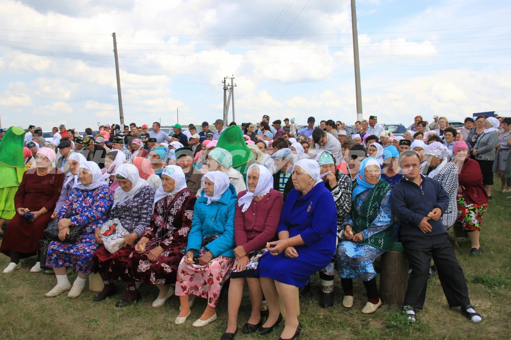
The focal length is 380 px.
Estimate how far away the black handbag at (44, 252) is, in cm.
488.7
